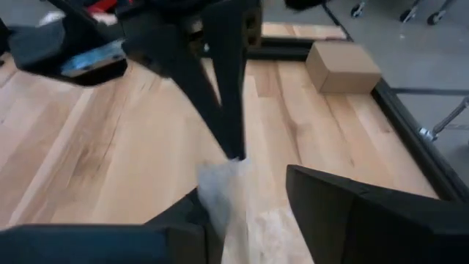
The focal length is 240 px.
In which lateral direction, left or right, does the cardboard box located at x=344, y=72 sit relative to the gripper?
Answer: right
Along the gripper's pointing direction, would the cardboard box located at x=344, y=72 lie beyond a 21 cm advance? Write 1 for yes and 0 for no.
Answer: 1
